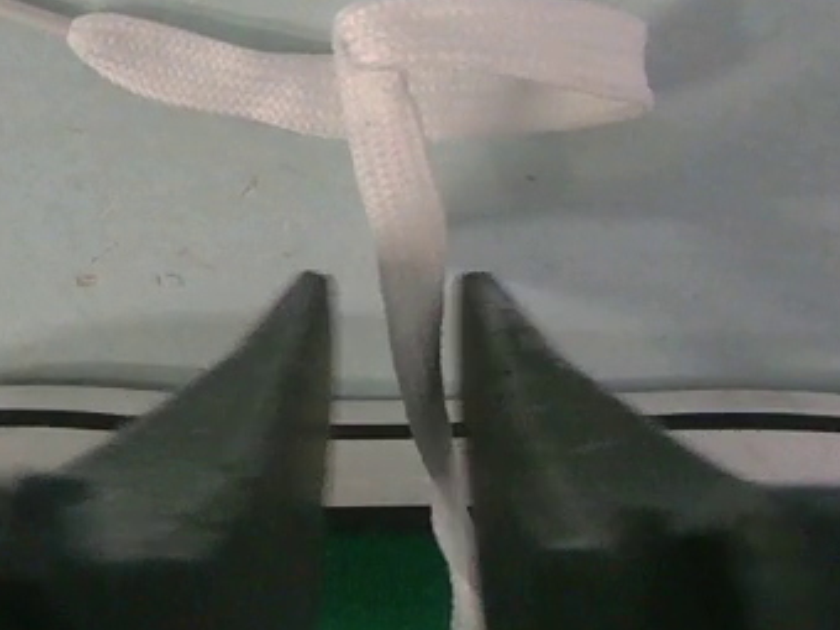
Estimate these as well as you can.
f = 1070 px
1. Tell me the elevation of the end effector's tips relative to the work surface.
I'd estimate 0.6 inches.
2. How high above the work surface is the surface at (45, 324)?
It's 0.0 inches up.
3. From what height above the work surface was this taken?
It's 5.3 inches up.
